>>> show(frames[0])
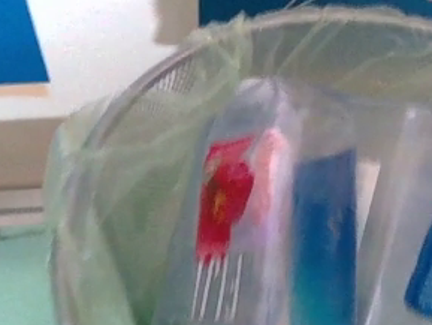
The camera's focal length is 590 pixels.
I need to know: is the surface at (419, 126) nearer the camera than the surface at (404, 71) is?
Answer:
yes
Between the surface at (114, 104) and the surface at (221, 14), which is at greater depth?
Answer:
surface at (221, 14)
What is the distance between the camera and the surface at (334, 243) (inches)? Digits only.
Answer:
9.0
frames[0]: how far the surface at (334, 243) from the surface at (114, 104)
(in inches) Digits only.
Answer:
4.6
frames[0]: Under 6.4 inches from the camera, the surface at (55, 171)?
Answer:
no
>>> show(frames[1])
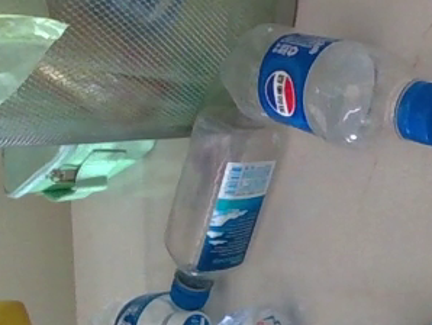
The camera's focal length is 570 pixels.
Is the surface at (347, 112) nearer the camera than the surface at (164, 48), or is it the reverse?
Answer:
surface at (347, 112)
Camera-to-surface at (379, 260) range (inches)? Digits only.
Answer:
13.0
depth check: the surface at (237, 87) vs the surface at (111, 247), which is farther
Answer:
surface at (111, 247)
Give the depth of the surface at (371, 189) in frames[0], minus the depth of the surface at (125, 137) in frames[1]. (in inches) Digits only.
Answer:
-7.3
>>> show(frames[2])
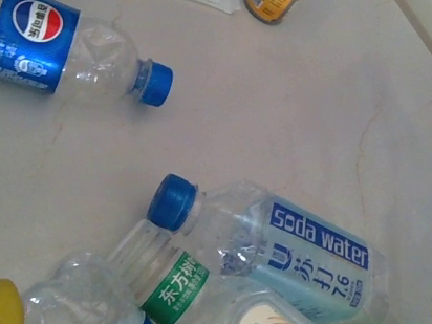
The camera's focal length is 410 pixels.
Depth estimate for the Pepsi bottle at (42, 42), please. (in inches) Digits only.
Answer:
9.2
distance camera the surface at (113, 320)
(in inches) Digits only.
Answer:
7.4
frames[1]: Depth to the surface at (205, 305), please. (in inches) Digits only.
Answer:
18.0
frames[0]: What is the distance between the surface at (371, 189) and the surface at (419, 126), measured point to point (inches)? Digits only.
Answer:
1.3
